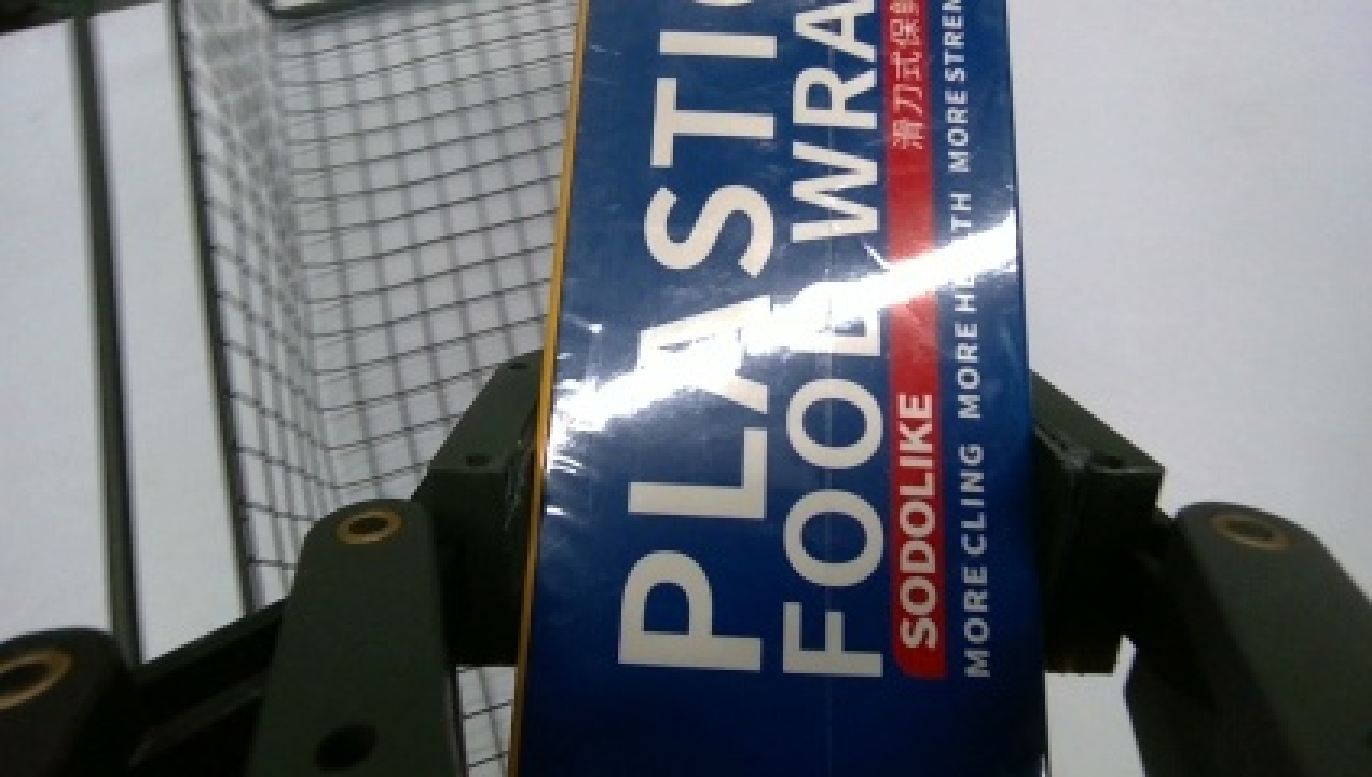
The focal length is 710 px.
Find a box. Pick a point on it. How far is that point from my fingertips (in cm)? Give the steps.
Where the fingertips would meet: at (748, 401), depth ≈ 11.2 cm
Box: at (784, 613), depth ≈ 6.9 cm
Forward = object depth − fingertip depth = 6.9 − 11.2 = -4.3 cm
Right of the fingertips ≈ 0.0 cm
Down from the fingertips ≈ 2.0 cm
Total distance = √(forward² + right² + down²) = √((-4.3)² + 0.0² + 2.0²) = 4.7 cm
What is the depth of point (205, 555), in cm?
23.4
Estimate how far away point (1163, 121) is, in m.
0.281
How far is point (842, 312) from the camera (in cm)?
7.7
